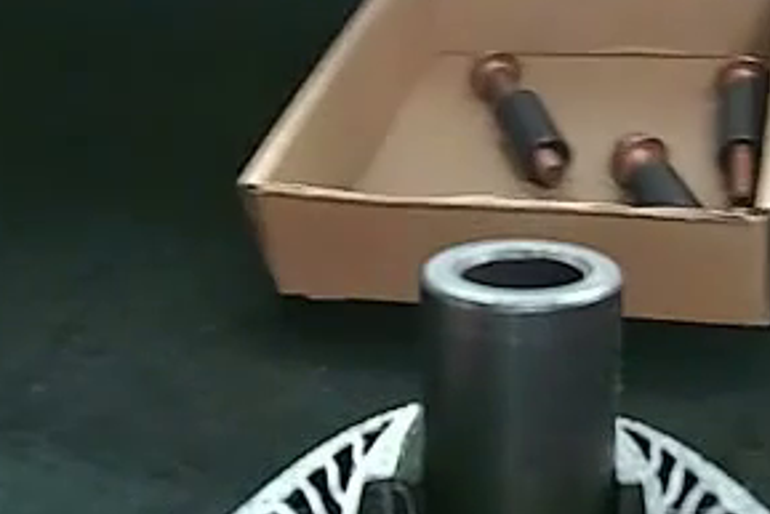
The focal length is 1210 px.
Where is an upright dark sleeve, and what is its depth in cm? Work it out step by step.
Pixel: (523, 398)
Endpoints: (424, 440), (613, 449)
Apparent size = sqrt((613 - 424)**2 + (449 - 440)**2) = 189 px
Actual size ~ 1.9 cm
Distance = focal length * actual size / apparent size = 1210 * 1.9 / 189 = 12.2 cm
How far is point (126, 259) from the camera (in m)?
0.418
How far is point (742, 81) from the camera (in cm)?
44.4
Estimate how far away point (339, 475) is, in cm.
12.2
